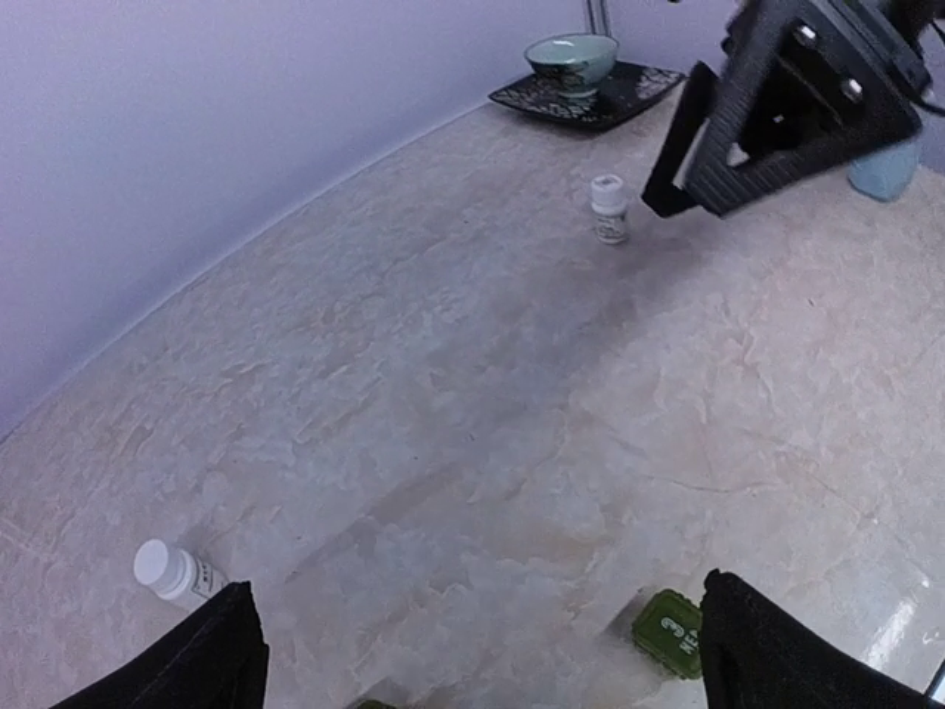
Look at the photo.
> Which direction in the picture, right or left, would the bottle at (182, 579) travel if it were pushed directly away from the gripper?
Left.
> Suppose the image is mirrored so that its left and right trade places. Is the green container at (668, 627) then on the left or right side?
Left.
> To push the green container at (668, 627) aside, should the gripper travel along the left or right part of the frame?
Right.
